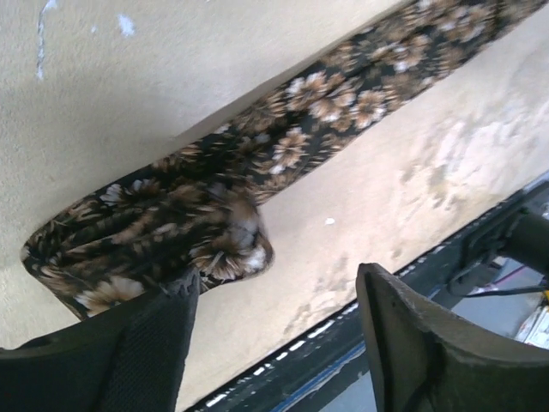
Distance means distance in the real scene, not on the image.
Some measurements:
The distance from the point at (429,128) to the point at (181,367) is 236 mm.
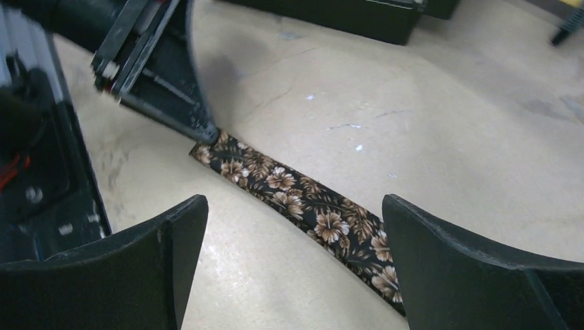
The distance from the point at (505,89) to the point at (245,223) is 250 mm.
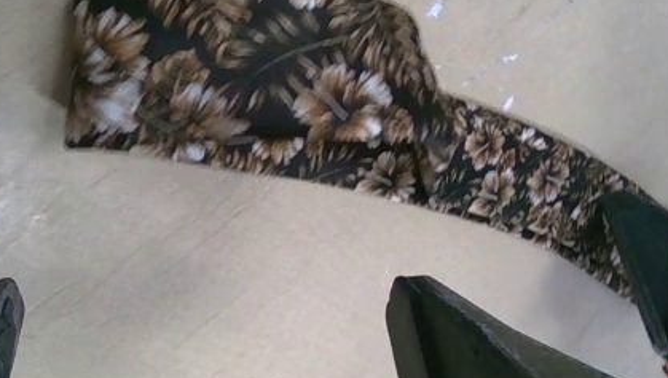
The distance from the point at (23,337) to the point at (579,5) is 245 mm.
